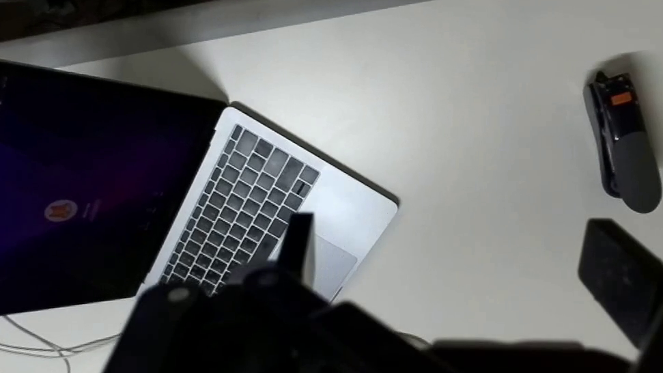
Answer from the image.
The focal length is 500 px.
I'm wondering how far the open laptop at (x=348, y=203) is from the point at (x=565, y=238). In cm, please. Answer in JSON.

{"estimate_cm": 24.3}

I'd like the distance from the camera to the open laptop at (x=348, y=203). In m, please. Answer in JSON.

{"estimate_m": 0.559}

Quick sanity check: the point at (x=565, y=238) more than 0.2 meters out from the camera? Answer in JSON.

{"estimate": true}

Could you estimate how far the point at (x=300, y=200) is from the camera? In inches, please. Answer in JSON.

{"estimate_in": 22.3}

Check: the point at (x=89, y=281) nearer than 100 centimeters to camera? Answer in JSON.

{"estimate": true}

